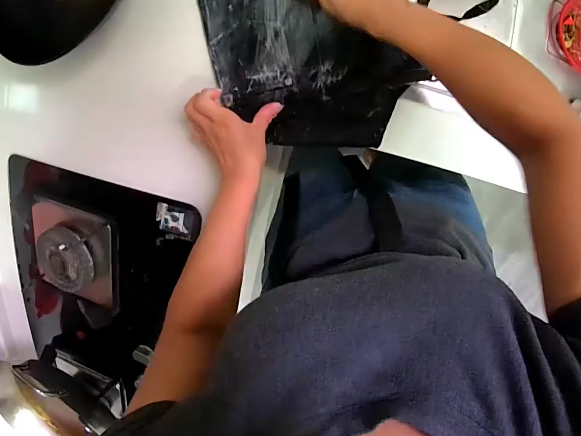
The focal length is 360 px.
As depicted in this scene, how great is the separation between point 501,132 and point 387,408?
0.248 m

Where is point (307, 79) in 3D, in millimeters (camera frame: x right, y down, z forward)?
(23, -175, 435)

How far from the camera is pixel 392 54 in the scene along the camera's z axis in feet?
1.323

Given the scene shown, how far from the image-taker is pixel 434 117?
17.69 inches

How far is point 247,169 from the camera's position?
42.5 centimetres

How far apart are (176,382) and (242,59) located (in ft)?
1.280

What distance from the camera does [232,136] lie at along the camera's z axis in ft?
1.391

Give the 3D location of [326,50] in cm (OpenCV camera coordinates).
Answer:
(4.9, -21.1, 42.3)

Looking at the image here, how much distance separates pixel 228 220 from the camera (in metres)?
0.419

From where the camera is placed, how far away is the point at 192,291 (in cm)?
39.8

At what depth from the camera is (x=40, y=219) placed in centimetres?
55.7

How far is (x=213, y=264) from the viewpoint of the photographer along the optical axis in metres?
0.407

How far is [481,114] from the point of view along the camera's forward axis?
0.940 ft

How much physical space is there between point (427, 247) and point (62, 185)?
36.40 inches

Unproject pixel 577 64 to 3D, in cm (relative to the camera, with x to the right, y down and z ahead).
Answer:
(63.7, -31.0, 55.0)

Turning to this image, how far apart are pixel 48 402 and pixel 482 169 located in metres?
1.047
